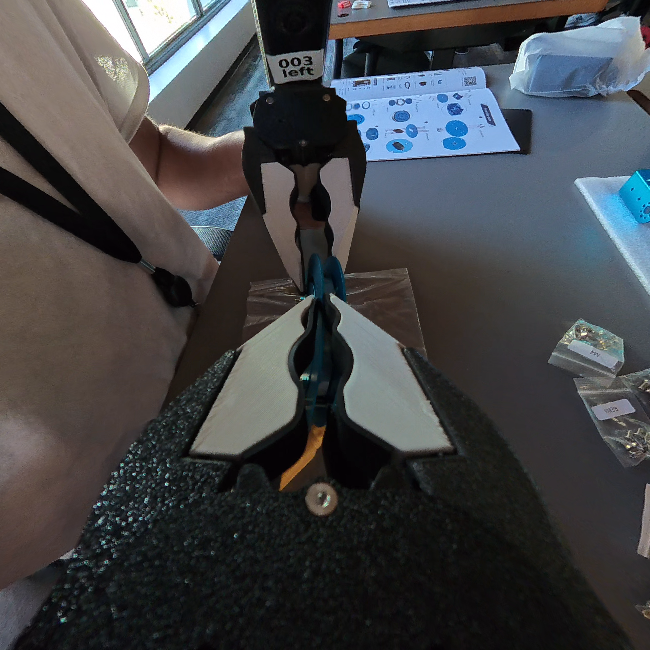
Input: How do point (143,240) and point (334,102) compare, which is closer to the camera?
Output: point (334,102)
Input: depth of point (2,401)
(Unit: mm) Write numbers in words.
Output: one hundred fifty-five millimetres
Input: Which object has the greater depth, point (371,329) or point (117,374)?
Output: point (117,374)
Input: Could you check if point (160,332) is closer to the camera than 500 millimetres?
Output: yes
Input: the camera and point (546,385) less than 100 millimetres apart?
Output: no
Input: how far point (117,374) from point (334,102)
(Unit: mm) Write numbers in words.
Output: two hundred seventy-one millimetres
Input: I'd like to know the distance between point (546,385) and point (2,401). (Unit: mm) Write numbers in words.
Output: three hundred sixty-eight millimetres
